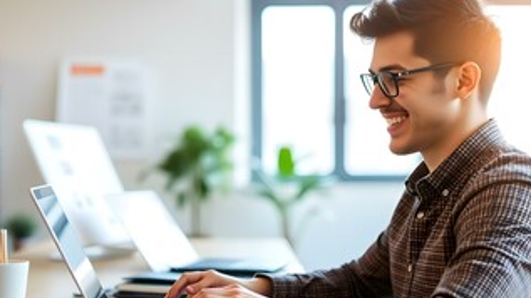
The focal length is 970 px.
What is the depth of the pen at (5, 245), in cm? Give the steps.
Edges: (3, 228), (7, 262)
True size parallel to the image plane ≈ 5.8 cm
Apparent size = √((7 − 3)² + (262 − 228)²) = 34 px
Depth = focal length × true size ÷ apparent size = 970 × 5.8 ÷ 34 = 165.5 cm
